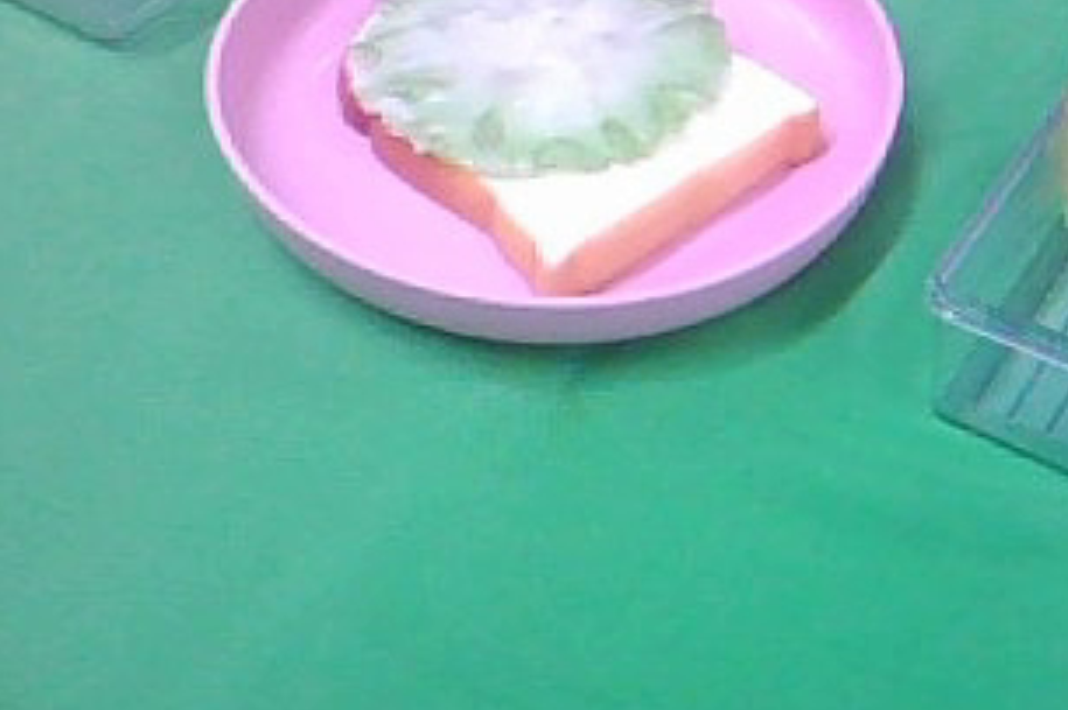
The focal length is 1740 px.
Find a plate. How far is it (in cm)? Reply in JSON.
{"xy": [793, 5], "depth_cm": 56.8}
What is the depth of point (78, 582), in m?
0.429
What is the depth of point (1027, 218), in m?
0.498
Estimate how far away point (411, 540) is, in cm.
44.0
